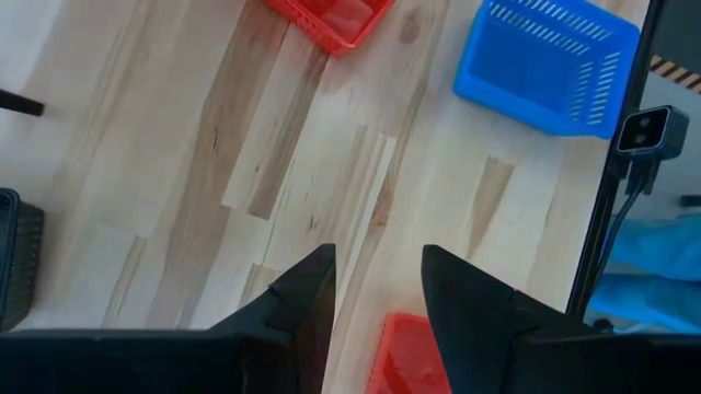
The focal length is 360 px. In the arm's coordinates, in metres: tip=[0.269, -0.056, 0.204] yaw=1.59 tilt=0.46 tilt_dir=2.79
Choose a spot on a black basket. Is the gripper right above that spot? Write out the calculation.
Black basket: pixel (20, 215)
Where the gripper would land: (322, 239)
Gap right in the picture ≈ -0.216 m
Gap up in the picture ≈ 0.020 m
Picture right, in the arm's axes = (cos(yaw), sin(yaw)) = (cos(1.59), sin(1.59)) = (-0.019, 1.000)
Picture up, in the arm's axes = (-sin(yaw), cos(yaw)) = (-1.000, -0.019)
Move = gap right × picture right + gap up × picture up = -0.216 × (-0.019, 1.000) + 0.020 × (-1.000, -0.019) = (-0.016, -0.216) m
Goal = tip + move = (0.269, -0.056) + (-0.016, -0.216) = (0.253, -0.272) m
Length of the move = √((-0.016)² + (-0.216)²) = 0.217 m
Lined up (within 0.02 m)? 0.217 ≥ 0.02, so no
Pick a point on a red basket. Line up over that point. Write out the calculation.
Red basket: pixel (330, 31)
Where the gripper would land: (322, 239)
Gap right in the picture ≈ 0.001 m
Gap up in the picture ≈ 0.173 m
Picture right, in the arm's axes = (cos(yaw), sin(yaw)) = (cos(1.59), sin(1.59)) = (-0.019, 1.000)
Picture up, in the arm's axes = (-sin(yaw), cos(yaw)) = (-1.000, -0.019)
Move = gap right × picture right + gap up × picture up = 0.001 × (-0.019, 1.000) + 0.173 × (-1.000, -0.019) = (-0.173, -0.002) m
Goal = tip + move = (0.269, -0.056) + (-0.173, -0.002) = (0.096, -0.058) m
Length of the move = √((-0.173)² + (-0.002)²) = 0.173 m
Lined up already (within 0.02 m)? 0.173 ≥ 0.02, so no
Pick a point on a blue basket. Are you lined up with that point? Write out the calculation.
Blue basket: pixel (546, 64)
Where the gripper would land: (322, 239)
Gap right in the picture ≈ 0.240 m
Gap up in the picture ≈ 0.186 m
Picture right, in the arm's axes = (cos(yaw), sin(yaw)) = (cos(1.59), sin(1.59)) = (-0.019, 1.000)
Picture up, in the arm's axes = (-sin(yaw), cos(yaw)) = (-1.000, -0.019)
Move = gap right × picture right + gap up × picture up = 0.240 × (-0.019, 1.000) + 0.186 × (-1.000, -0.019) = (-0.191, 0.236) m
Goal = tip + move = (0.269, -0.056) + (-0.191, 0.236) = (0.078, 0.180) m
Length of the move = √((-0.191)² + 0.236²) = 0.304 m
Lined up (within 0.02 m)? 0.304 ≥ 0.02, so no
